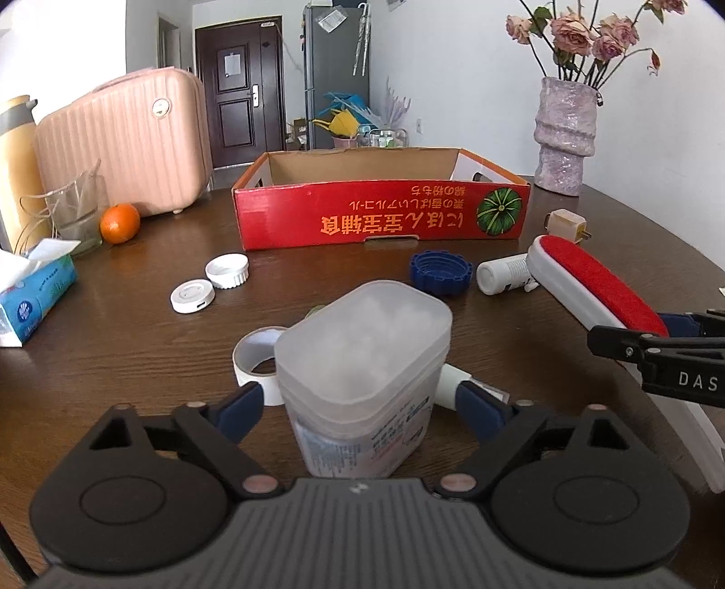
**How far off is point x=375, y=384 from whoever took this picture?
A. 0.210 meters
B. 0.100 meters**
B

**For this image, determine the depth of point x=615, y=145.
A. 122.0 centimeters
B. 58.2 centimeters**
B

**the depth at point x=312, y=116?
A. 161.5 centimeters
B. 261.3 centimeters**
B

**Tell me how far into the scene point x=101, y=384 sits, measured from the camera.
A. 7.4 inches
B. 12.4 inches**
A

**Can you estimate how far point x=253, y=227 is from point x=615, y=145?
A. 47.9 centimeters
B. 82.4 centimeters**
B

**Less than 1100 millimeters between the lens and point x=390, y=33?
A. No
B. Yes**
A

